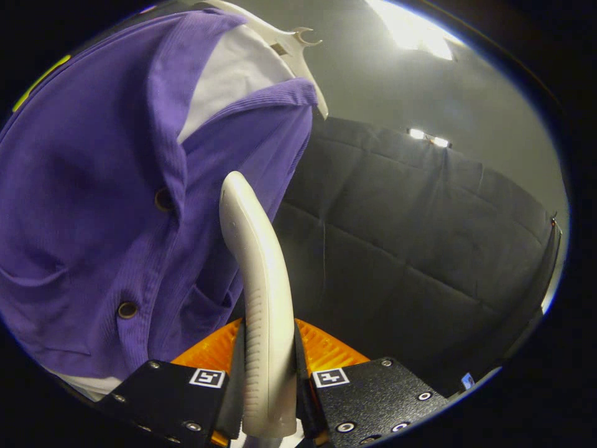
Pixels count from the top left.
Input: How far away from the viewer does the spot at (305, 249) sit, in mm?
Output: 620 millimeters from the camera.
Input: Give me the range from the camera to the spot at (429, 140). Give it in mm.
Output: Estimated at 568 millimeters.
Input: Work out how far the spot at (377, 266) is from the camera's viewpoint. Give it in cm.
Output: About 52.8 centimeters from the camera.
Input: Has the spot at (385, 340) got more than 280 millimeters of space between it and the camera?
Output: yes
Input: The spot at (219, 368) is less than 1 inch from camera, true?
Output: no
